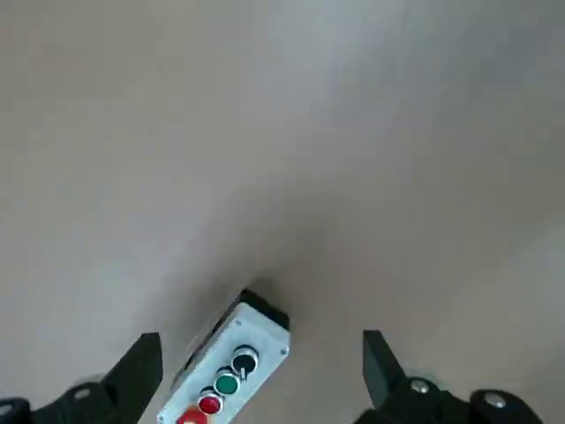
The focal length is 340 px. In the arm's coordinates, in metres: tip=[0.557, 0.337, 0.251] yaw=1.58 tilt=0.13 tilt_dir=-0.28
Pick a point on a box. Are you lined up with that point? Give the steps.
Box: pixel (231, 362)
Where the gripper would land: (284, 211)
Gap right in the picture ≈ -0.053 m
Gap up in the picture ≈ -0.145 m
Picture right, in the arm's axes = (cos(yaw), sin(yaw)) = (cos(1.58), sin(1.58)) = (-0.009, 1.000)
Picture up, in the arm's axes = (-sin(yaw), cos(yaw)) = (-1.000, -0.009)
Move = gap right × picture right + gap up × picture up = -0.053 × (-0.009, 1.000) + (-0.145) × (-1.000, -0.009) = (0.145, -0.052) m
Goal = tip + move = (0.557, 0.337) + (0.145, -0.052) = (0.702, 0.285) m
Distance to move = √(0.145² + (-0.052)²) = 0.154 m
Lined up (within 0.02 m)? 0.154 ≥ 0.02, so no
